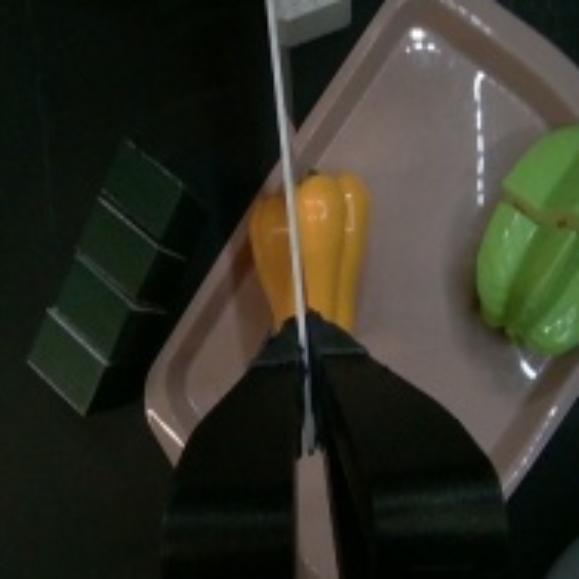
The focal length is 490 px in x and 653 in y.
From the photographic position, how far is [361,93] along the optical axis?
246mm

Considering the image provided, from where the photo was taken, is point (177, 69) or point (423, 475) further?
point (177, 69)

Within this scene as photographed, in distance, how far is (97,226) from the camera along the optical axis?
223 millimetres

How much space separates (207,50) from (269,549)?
0.24 metres

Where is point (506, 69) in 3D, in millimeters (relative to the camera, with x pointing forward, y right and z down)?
(232, 104, -79)

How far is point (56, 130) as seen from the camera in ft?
0.90

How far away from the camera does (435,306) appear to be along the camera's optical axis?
0.23 meters

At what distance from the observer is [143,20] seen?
0.27 m

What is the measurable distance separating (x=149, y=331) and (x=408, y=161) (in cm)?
14.4

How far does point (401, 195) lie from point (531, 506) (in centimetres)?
12.4

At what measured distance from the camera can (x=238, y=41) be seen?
264 millimetres

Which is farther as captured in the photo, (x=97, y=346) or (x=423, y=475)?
(x=97, y=346)

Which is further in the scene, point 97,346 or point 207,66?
point 207,66

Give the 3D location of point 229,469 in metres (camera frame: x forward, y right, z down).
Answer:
(0.075, -0.009, 0.021)

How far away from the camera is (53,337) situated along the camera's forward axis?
220 millimetres

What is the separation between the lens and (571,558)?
0.597ft

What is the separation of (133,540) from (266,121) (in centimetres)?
17.7

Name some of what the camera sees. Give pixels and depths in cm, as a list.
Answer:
- pink cutting board [426, 75]: 24.4 cm
- orange-yellow squash [324, 244]: 21.3 cm
- green lobed vegetable [558, 229]: 18.8 cm
